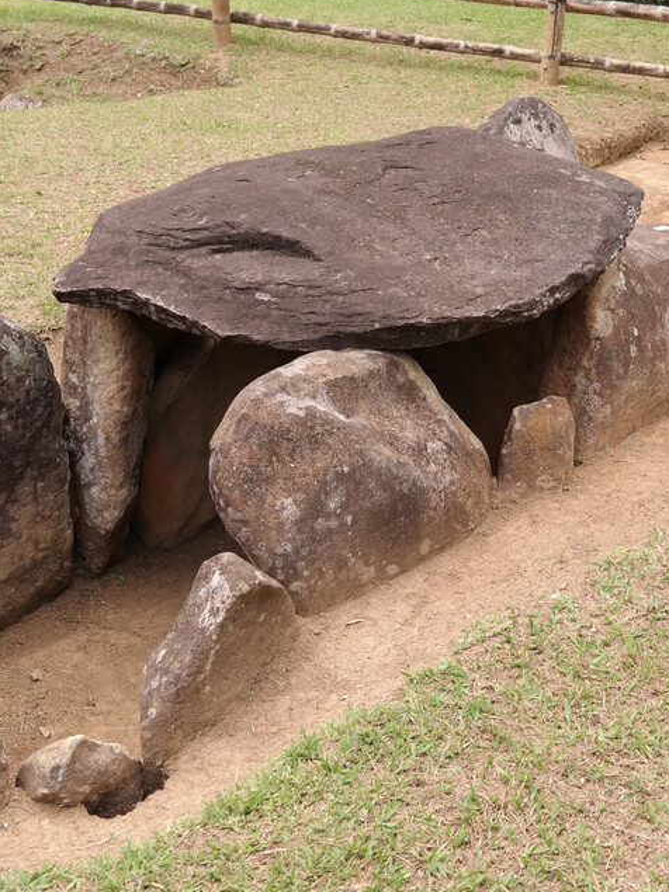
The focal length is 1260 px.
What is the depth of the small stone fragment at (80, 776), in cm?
323.4
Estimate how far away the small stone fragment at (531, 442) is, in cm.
430.1
